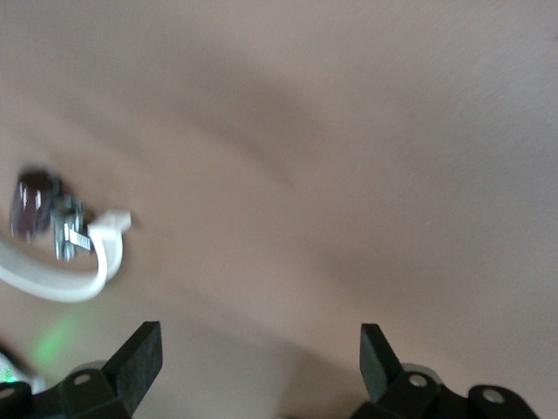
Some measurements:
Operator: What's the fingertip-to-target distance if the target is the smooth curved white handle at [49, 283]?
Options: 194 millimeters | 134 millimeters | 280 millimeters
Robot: 280 millimeters
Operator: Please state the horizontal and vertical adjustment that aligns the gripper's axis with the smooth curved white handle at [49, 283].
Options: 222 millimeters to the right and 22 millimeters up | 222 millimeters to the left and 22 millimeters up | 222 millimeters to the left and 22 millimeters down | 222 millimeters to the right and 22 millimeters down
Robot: 222 millimeters to the left and 22 millimeters down
